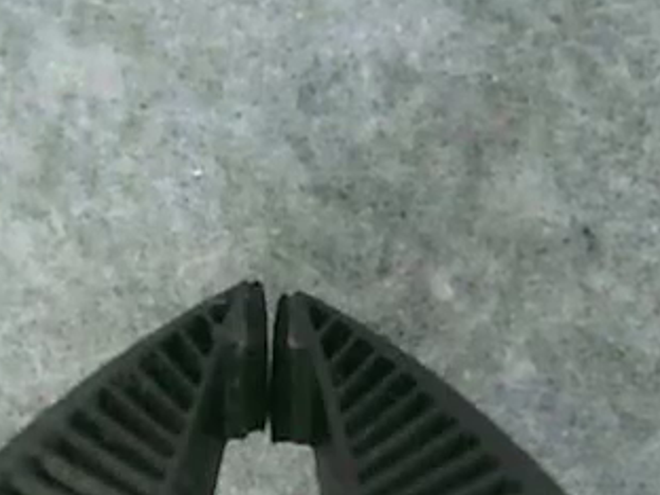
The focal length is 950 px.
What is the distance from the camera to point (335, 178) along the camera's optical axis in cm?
14.0

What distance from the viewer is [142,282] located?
5.48 inches

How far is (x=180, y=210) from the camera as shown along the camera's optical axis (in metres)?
0.138

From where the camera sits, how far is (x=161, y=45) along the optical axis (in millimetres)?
135

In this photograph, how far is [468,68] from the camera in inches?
5.53

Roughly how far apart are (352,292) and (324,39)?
3.8 centimetres

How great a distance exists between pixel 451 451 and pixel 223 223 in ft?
0.180

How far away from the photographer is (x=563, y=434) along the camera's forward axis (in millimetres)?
149

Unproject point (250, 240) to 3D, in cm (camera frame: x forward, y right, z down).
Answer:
(14.0, -1.2, -0.1)

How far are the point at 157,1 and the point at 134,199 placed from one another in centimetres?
2.9

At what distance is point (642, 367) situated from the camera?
0.491 ft

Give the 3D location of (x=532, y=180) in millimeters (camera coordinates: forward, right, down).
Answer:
(144, 31, -10)

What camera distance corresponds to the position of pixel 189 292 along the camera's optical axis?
14.0cm

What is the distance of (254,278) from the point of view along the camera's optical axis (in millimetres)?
141

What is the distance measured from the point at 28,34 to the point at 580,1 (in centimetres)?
8.1

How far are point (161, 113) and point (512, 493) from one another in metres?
0.074

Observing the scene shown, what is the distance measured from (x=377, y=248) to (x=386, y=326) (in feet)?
0.039

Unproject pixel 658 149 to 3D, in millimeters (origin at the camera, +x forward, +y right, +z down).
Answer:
(146, 51, -15)
